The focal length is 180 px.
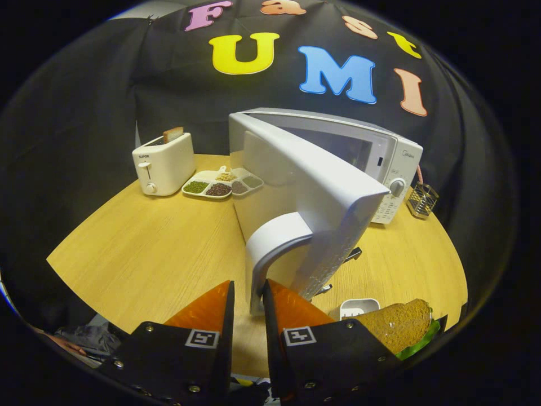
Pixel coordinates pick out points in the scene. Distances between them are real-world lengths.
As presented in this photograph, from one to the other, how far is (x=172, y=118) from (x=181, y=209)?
0.648 meters

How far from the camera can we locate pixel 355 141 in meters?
0.362

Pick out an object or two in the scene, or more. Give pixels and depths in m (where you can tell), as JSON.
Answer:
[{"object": "microwave door", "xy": [310, 191], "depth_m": 0.107}, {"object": "table", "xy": [152, 253], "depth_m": 0.309}, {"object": "sandwich", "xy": [403, 323]}]

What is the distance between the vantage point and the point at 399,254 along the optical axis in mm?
335

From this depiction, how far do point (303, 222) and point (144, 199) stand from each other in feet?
1.767

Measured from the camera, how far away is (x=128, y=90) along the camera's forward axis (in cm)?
57.0

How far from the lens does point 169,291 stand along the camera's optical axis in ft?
0.794

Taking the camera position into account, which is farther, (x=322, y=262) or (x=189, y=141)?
(x=189, y=141)

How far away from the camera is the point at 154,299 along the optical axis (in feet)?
0.721

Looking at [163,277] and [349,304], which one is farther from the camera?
[163,277]

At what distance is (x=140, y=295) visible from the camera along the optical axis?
0.218 metres

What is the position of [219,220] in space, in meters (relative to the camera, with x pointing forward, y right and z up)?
(0.411, -0.117, -0.047)

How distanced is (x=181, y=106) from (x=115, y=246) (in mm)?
774

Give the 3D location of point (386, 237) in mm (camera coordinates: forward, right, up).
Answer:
(382, 289, -90)

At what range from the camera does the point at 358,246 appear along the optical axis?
0.357 meters

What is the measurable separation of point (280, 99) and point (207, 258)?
28.92 inches

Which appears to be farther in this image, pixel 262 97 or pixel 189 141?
pixel 262 97

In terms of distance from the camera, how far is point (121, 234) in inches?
13.34
